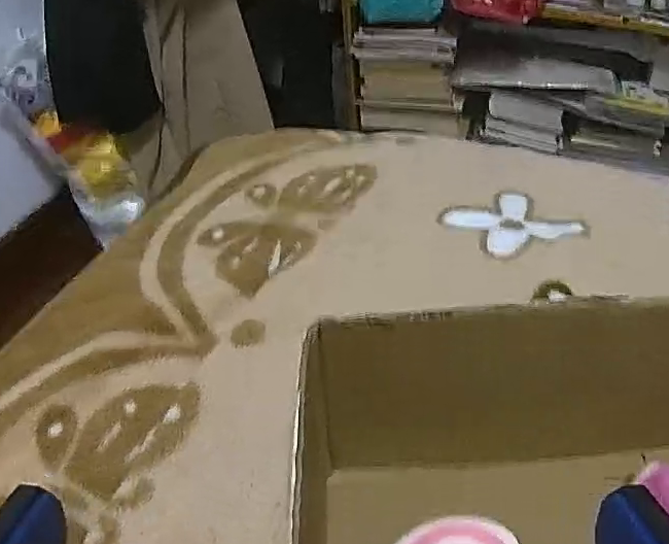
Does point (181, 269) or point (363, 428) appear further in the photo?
point (181, 269)

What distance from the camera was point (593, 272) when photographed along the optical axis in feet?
1.403

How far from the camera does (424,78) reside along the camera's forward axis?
113.5 cm

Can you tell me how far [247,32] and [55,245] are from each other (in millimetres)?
615

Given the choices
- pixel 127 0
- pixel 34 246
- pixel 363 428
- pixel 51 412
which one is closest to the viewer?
pixel 363 428

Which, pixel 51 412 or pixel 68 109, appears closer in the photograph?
pixel 51 412

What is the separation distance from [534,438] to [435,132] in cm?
98.5

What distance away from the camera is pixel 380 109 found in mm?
1201

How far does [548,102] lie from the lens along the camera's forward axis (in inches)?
44.37

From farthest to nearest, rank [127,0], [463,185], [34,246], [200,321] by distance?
[34,246] > [127,0] > [463,185] > [200,321]

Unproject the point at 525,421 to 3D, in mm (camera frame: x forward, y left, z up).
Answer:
(280, -89, -69)

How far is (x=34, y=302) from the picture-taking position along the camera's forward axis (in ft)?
4.098

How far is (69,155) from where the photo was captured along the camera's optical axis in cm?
111.0

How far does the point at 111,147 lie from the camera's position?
1.130 meters

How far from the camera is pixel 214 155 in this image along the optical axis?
0.674 m

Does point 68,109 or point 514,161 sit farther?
point 68,109

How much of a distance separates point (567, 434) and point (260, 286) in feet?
0.798

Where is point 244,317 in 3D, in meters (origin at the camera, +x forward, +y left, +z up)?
(0.417, 0.060, -0.030)

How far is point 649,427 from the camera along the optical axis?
285mm

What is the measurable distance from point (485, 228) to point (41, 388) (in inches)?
13.45

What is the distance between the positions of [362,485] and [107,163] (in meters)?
1.001

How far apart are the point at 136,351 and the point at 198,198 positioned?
207 mm

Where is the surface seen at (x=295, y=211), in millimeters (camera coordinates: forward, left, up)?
(534, 32, 51)
